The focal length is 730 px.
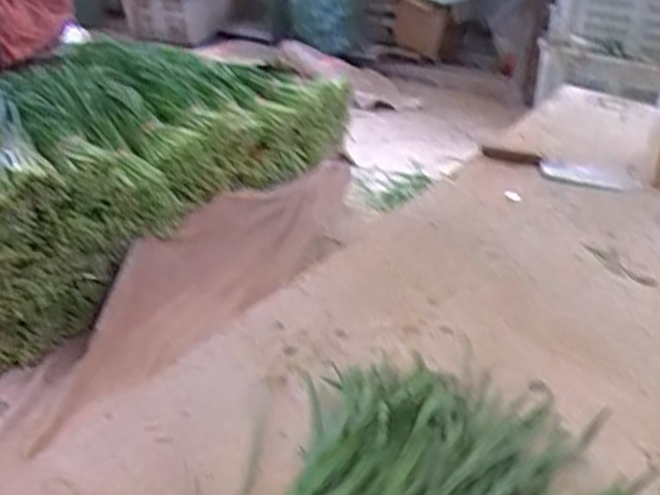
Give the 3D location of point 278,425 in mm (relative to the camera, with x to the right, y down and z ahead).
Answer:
(-47, 160, 656)

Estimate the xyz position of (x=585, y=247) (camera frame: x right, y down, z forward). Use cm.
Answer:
(36.1, -0.1, 102.3)

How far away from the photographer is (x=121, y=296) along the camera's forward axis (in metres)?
1.378

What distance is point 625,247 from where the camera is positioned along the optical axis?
3.425 ft

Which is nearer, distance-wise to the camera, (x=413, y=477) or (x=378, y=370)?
(x=413, y=477)

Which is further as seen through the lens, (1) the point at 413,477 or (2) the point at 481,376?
(2) the point at 481,376

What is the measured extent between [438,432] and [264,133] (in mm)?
1019

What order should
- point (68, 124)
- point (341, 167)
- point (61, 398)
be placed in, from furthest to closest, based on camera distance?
1. point (341, 167)
2. point (68, 124)
3. point (61, 398)

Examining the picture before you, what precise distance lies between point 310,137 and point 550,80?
132.1 cm

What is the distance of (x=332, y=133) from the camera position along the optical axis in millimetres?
1719

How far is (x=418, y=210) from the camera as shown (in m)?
1.102

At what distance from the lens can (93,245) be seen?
1.293m

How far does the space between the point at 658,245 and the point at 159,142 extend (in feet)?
2.862

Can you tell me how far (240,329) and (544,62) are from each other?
2179mm

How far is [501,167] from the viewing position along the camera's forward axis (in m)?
1.311

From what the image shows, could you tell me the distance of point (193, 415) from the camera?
2.161ft

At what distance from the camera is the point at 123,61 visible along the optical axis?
146.7cm

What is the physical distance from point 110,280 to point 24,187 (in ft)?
0.951

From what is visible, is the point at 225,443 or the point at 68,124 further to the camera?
the point at 68,124

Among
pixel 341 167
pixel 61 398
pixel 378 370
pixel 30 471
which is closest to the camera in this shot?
pixel 30 471

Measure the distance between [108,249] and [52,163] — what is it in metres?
0.214

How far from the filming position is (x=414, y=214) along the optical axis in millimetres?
1088

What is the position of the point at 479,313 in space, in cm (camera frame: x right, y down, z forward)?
(17.4, 7.7, 84.6)
